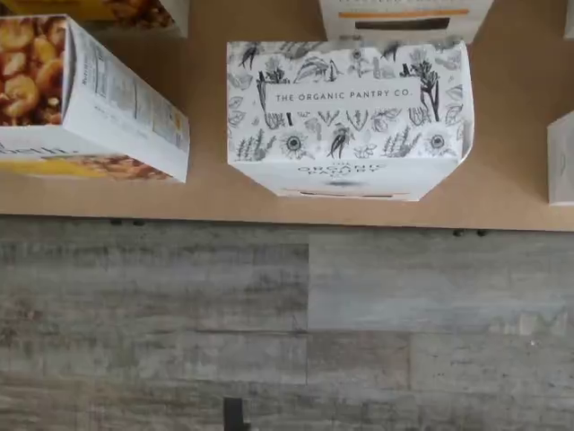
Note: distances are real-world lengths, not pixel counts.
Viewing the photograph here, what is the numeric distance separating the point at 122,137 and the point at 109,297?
0.261 m

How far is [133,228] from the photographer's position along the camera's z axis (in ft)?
1.799

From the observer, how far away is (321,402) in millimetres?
516

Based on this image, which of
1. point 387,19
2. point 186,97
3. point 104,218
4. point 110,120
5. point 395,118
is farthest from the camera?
point 104,218

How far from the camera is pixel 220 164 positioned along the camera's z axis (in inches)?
18.24

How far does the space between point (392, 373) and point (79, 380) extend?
1.017 feet

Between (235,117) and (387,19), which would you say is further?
(387,19)

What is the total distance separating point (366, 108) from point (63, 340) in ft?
1.406

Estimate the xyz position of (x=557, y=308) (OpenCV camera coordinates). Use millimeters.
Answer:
(239, 75, 496)

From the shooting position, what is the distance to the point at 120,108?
32.6 centimetres

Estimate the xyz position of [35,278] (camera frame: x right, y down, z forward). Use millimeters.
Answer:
(-265, 55, 557)

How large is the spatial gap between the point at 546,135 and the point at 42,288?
0.494 metres

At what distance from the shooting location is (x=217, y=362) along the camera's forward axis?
53.0cm

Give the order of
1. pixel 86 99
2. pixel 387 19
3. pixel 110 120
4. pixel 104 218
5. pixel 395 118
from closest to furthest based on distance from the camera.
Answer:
pixel 395 118 → pixel 86 99 → pixel 110 120 → pixel 387 19 → pixel 104 218

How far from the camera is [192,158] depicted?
0.466 metres

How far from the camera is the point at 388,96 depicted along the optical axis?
0.862ft

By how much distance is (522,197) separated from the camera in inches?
17.18

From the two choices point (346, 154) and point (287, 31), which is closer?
point (346, 154)

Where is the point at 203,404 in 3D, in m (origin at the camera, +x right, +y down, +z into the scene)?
(-0.089, 0.174, 0.529)

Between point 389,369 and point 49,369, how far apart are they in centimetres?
33.9

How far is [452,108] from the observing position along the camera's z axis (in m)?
0.258

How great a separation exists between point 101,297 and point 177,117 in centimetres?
22.0
